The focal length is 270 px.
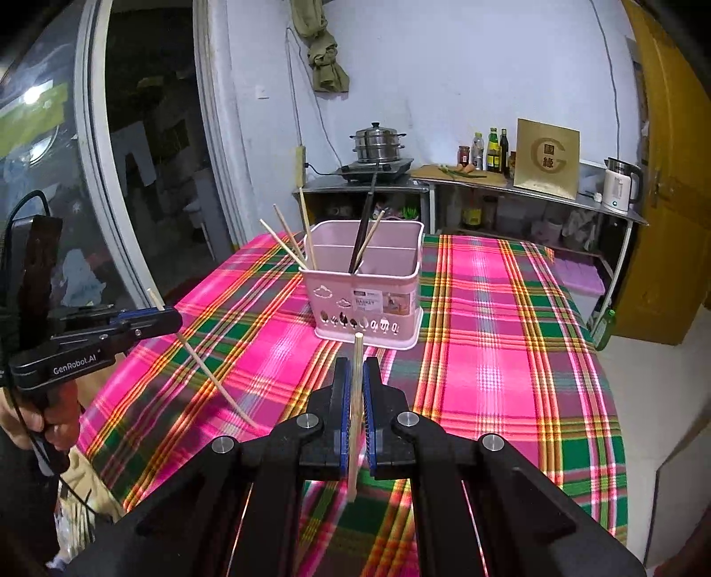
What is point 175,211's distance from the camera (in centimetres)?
240.0

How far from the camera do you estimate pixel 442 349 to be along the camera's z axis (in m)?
0.339

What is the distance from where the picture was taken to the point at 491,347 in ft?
1.069

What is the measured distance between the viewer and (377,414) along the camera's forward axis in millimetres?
84

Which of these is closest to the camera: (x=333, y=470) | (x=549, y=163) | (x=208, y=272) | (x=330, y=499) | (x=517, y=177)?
(x=333, y=470)

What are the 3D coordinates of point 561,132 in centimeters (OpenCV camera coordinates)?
(82.7, -65.7, 69.4)

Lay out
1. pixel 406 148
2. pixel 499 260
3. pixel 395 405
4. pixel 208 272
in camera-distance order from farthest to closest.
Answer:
pixel 208 272 > pixel 406 148 > pixel 499 260 > pixel 395 405

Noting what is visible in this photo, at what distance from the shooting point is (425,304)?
42.2cm

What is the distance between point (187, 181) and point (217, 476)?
3.236 metres

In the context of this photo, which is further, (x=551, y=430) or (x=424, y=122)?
(x=424, y=122)

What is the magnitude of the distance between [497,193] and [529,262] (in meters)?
1.009

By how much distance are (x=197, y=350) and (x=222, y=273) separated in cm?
27.5

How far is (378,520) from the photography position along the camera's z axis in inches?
7.04

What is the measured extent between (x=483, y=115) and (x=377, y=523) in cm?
169.1

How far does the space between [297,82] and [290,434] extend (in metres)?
1.698

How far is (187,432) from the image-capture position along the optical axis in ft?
0.864

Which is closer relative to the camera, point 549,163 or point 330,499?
point 330,499

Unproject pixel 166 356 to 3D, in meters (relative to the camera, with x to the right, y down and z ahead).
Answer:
(-0.323, 0.102, 0.383)

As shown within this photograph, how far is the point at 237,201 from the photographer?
3.916 feet

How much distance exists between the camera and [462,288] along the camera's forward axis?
44.5 centimetres

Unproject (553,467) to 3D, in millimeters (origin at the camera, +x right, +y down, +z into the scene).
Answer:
(198, 169, 177)

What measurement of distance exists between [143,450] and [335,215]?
1.472 metres

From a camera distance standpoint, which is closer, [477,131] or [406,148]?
[477,131]
